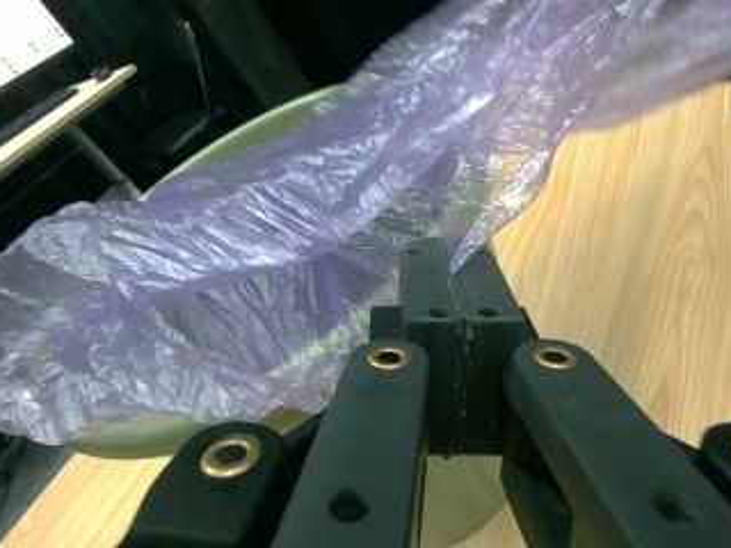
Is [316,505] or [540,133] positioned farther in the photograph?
[540,133]

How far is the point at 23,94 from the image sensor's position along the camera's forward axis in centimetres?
180.5

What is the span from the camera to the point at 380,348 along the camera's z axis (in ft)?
0.259

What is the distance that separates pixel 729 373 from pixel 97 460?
509 mm

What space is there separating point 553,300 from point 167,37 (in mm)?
2085

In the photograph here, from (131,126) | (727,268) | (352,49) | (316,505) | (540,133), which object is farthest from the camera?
(131,126)

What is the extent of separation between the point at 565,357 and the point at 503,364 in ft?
0.038

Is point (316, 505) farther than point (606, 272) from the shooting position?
No

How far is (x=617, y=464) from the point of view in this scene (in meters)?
0.052

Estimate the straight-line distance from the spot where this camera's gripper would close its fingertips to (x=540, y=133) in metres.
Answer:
0.061

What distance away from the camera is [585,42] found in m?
0.136

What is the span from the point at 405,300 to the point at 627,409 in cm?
4.1

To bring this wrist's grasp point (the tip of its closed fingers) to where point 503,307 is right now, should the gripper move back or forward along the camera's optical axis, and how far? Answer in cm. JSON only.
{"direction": "back", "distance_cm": 2.5}

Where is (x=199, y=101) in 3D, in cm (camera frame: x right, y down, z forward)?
(-73.9, -77.7, 228.4)

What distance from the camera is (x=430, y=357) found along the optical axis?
0.278 feet

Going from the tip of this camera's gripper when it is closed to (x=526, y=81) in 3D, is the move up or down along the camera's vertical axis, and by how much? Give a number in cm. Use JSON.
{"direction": "up", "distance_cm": 6.4}

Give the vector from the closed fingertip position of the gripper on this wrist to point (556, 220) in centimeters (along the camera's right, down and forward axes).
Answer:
(14.8, -5.4, 30.7)

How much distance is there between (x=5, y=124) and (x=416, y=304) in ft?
6.990

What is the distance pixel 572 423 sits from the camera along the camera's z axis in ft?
0.197

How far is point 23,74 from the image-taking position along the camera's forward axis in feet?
5.779

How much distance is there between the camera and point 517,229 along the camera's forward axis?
1.428 ft

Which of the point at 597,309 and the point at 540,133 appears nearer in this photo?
the point at 540,133

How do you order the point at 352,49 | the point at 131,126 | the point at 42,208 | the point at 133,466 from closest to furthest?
the point at 133,466 → the point at 352,49 → the point at 42,208 → the point at 131,126

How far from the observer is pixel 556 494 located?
0.232 feet

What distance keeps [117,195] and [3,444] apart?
0.938 m

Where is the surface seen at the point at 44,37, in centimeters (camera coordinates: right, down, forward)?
(-111.5, -82.6, 180.5)

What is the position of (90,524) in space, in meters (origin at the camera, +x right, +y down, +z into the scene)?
(-0.223, 0.204, 0.418)
